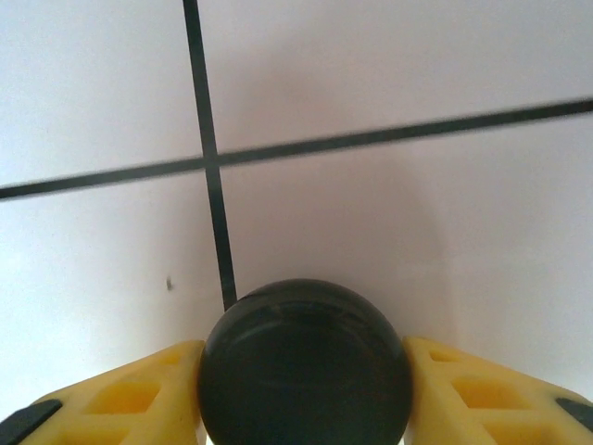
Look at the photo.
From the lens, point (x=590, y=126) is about 8.6 centimetres away.
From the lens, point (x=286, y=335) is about 7.7 centimetres away.
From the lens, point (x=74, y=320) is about 10.5 centimetres away.
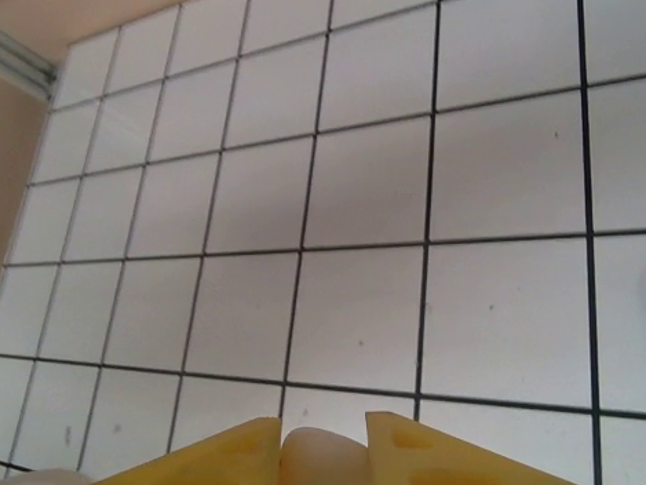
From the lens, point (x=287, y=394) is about 38.5 centimetres away.
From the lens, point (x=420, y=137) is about 39.8 centimetres away.
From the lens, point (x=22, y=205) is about 64.1 centimetres away.
